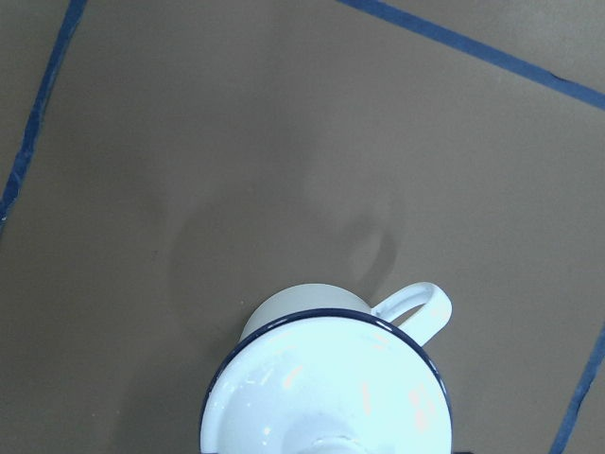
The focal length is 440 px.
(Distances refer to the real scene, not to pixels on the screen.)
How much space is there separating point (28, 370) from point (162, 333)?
0.089m

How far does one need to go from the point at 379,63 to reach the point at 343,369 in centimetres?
19.3

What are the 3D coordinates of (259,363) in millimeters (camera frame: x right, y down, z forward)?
(-18, 54, 178)

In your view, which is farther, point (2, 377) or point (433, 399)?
point (2, 377)

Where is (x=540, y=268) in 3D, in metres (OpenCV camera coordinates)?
(0.156, 0.025, 0.290)

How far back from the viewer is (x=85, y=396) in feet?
0.929

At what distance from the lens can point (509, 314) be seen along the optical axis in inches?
11.45

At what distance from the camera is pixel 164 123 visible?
27.5 cm

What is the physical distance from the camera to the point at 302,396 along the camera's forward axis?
0.572ft

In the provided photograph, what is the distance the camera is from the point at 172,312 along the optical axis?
282 millimetres

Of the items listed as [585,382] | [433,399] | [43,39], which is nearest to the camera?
[433,399]

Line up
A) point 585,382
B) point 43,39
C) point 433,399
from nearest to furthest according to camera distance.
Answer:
1. point 433,399
2. point 43,39
3. point 585,382

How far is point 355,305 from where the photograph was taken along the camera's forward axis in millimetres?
271

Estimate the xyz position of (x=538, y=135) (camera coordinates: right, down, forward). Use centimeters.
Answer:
(15.2, -6.1, 28.5)

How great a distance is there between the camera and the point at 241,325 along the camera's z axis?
0.933 feet

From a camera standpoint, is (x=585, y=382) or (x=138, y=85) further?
(x=585, y=382)

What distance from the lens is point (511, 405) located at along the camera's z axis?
0.295 meters

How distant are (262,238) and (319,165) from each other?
60mm

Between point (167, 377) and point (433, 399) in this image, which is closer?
point (433, 399)

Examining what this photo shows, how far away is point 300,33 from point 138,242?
0.546ft

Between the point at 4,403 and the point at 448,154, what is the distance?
12.92 inches

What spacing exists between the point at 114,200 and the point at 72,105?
0.064 meters

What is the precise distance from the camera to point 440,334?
11.41 inches
